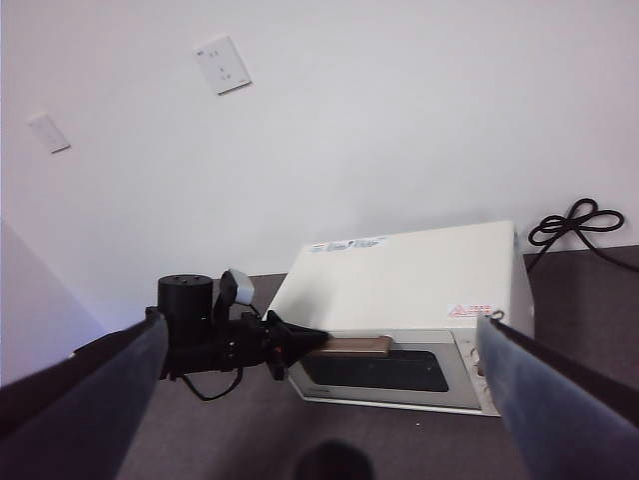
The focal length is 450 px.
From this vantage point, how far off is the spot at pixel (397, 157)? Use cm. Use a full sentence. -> Relative to the camera, the spot at pixel (397, 157) sits at a depth of 83.6 cm.
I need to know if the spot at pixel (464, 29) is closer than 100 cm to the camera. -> yes
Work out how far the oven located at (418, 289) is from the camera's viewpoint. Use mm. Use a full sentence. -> Seen from the camera, the oven located at (418, 289) lies at a depth of 608 mm.
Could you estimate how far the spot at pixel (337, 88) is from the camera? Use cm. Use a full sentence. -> The distance from the camera to the spot at pixel (337, 88) is 79.1 cm.
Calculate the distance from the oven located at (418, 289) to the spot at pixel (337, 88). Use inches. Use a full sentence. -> Measured in 3D, the distance from the oven located at (418, 289) to the spot at pixel (337, 88) is 15.5 in.
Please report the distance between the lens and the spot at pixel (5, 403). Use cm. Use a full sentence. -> The z-distance from the camera to the spot at pixel (5, 403) is 7.8 cm.
